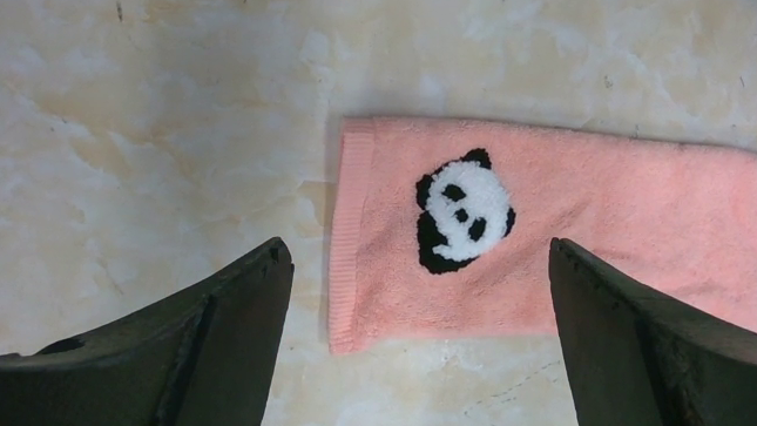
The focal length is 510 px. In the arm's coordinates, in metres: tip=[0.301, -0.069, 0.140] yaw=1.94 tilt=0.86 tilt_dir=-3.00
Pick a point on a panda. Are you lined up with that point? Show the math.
Panda: at (463, 210)
Spot straight below the gripper: (358, 213)
Error right in the image ≈ 0.058 m
Error up in the image ≈ 0.000 m
Image right, in the arm's axes = (cos(yaw), sin(yaw)) = (cos(1.94), sin(1.94)) = (-0.361, 0.933)
Image up, in the arm's axes = (-sin(yaw), cos(yaw)) = (-0.933, -0.361)
Move = error right × image right + error up × image up = 0.058 × (-0.361, 0.933) + 0.000 × (-0.933, -0.361) = (-0.021, 0.054) m
New position = tip + move = (0.301, -0.069) + (-0.021, 0.054) = (0.280, -0.015) m
Length of the move = √((-0.021)² + 0.054²) = 0.058 m
Lined up (within 0.02 m)? 0.058 ≥ 0.02, so no
